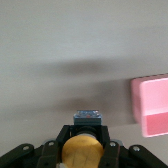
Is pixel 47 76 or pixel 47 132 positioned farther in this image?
pixel 47 132

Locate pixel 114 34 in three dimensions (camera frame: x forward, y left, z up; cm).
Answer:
(28.3, -6.4, 10.4)

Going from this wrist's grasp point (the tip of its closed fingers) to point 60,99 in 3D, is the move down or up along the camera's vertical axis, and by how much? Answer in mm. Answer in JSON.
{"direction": "up", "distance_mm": 25}

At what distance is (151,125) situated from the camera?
27.4cm

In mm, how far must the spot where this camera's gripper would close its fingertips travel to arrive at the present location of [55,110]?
162

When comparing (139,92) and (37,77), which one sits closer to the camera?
(139,92)

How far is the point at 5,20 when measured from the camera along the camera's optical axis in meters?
0.279

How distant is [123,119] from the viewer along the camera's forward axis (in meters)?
0.316

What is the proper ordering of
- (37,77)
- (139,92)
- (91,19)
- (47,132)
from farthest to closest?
(47,132)
(37,77)
(91,19)
(139,92)

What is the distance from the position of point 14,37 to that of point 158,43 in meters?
0.304

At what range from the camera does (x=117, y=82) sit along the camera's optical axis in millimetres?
300

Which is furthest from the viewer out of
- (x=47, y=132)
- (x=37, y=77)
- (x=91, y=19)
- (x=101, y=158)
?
(x=47, y=132)

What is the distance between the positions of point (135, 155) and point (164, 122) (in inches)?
8.99

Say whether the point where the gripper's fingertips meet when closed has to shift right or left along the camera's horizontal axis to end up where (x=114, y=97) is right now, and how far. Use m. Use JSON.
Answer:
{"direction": "right", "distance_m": 0.068}

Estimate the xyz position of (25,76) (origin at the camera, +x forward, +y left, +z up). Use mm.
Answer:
(298, 125, 16)

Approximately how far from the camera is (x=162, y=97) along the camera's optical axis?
0.305 meters

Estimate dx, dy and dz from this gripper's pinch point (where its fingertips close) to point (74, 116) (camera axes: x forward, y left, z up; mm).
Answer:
(10, 15, 19)

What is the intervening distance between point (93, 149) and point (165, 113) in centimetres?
27.0

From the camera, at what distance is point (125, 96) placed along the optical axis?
0.306 m

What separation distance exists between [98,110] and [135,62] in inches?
5.39

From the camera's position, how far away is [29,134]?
321 mm

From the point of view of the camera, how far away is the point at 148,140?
32.7 centimetres

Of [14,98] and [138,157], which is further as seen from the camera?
[14,98]

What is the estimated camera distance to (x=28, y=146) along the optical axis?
11.6 centimetres

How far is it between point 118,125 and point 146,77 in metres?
0.130

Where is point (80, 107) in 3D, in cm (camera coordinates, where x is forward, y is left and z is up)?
(31.0, 0.7, -5.3)

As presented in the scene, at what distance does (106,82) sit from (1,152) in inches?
11.48
